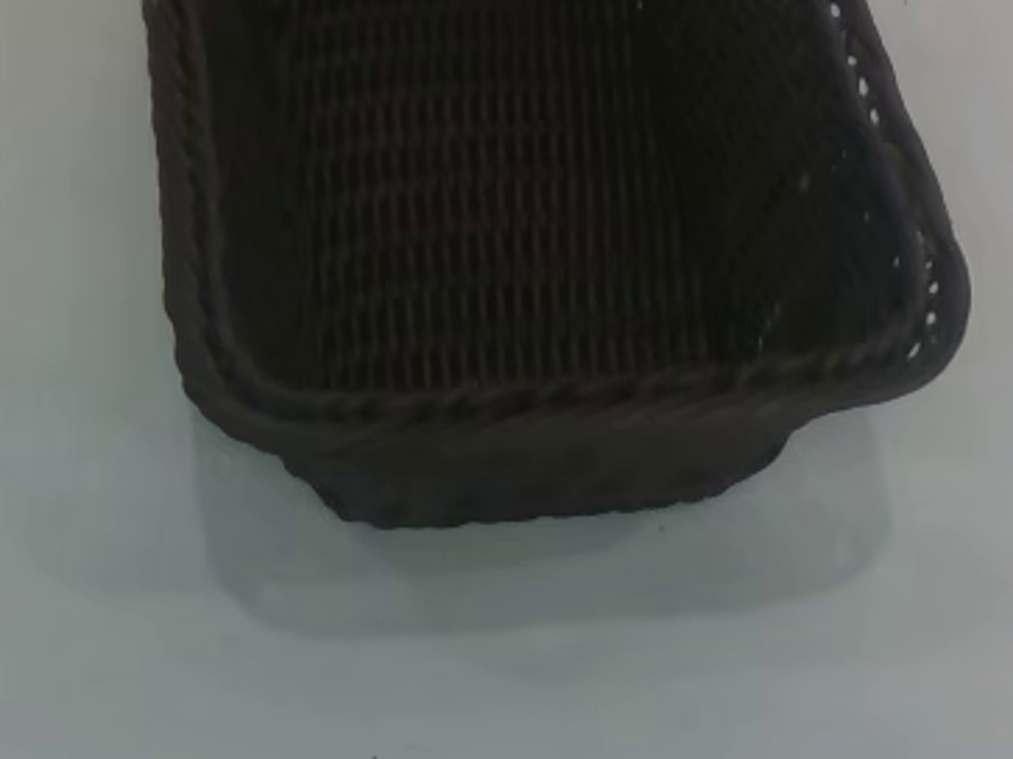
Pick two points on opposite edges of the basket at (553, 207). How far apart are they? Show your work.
Actual size ≈ 18.9 cm
Opposite edges: (163, 200), (917, 139)
Size in the image = √((917 − 163)² + (200 − 139)²) = 756 px
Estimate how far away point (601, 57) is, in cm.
57.5
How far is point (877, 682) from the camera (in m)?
0.47
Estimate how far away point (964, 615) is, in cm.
48.2
